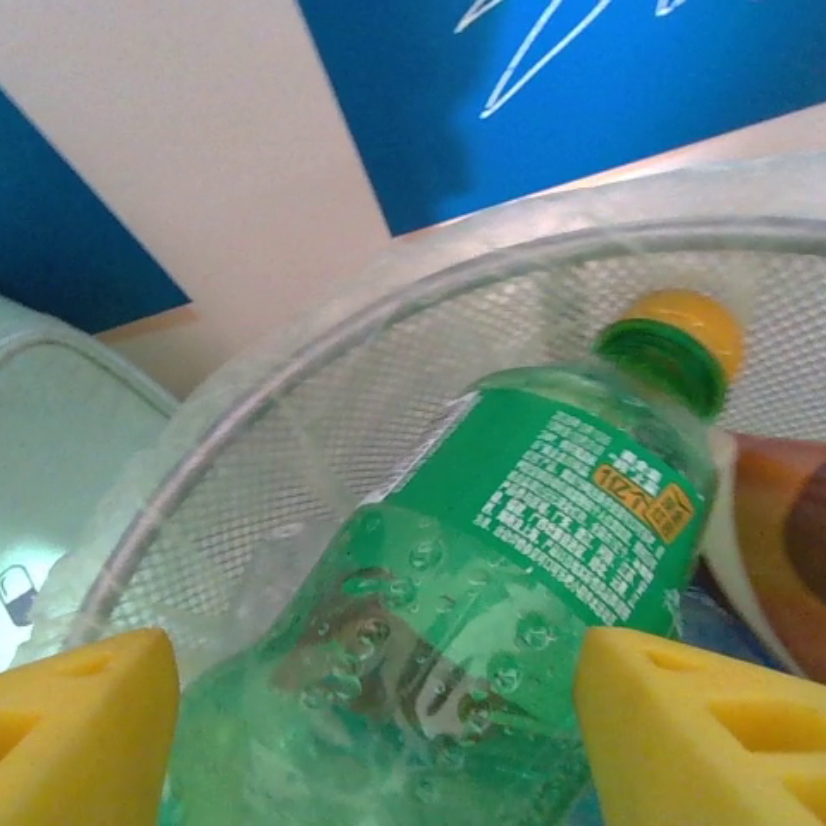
<question>Reading the objects left to right like words in a sentence, does the green plastic bottle seen at x=401, y=697 come before or after the yellow ribbed cap seen at x=687, y=310?
A: before B: after</question>
<answer>A: before</answer>
<question>Compared with the green plastic bottle seen at x=401, y=697, which side edge of the frame is the yellow ribbed cap seen at x=687, y=310 closer to, right or left?
A: left B: right</question>
<answer>B: right</answer>
